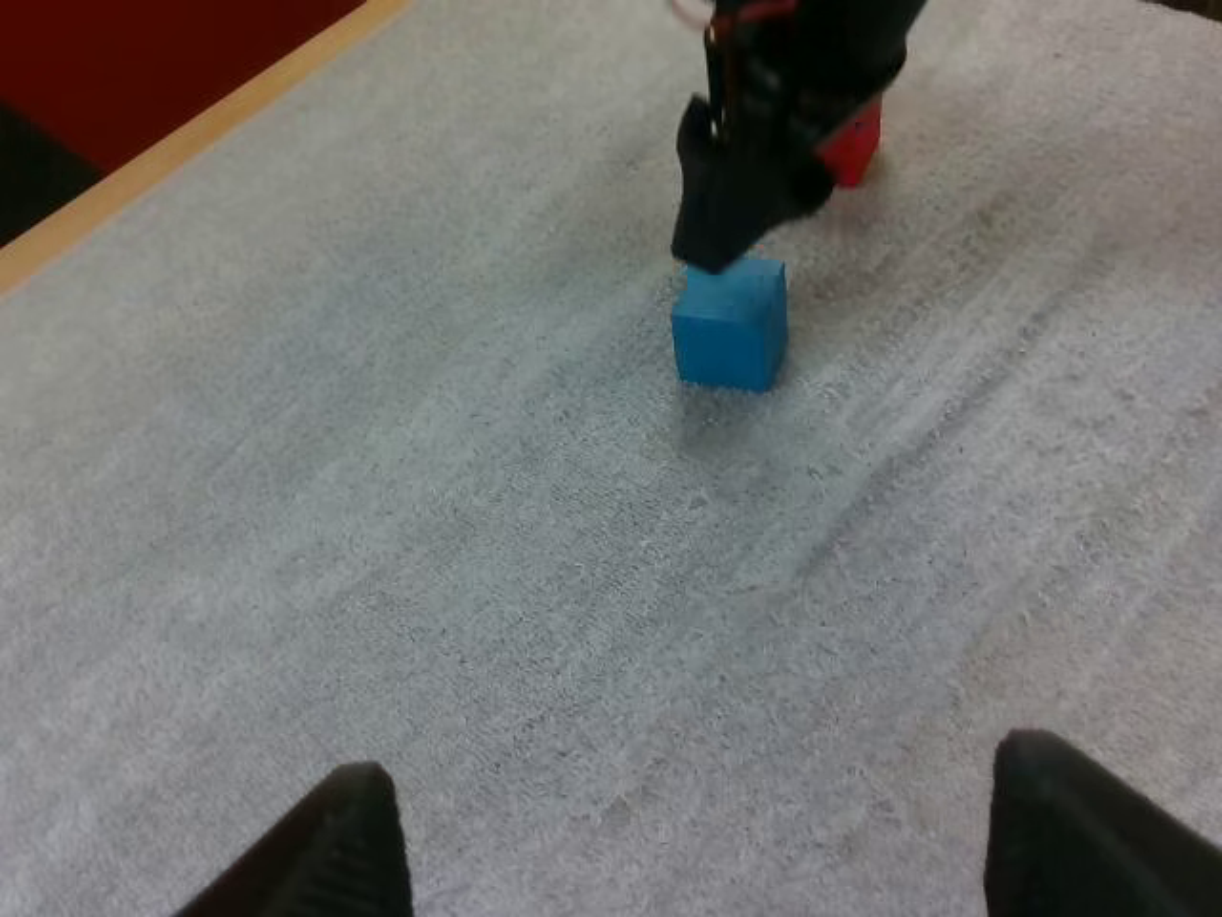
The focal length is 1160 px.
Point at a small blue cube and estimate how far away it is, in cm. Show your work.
Location: (728, 319)
Endpoints: (673, 324), (785, 324)
Apparent size = 785 - 673 = 112 px
True size ≈ 4.9 cm
Depth = focal length · true size / apparent size = 1160 · 4.9 / 112 = 50.8 cm
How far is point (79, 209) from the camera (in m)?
0.66
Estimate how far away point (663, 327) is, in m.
0.53
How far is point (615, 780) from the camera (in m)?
0.40
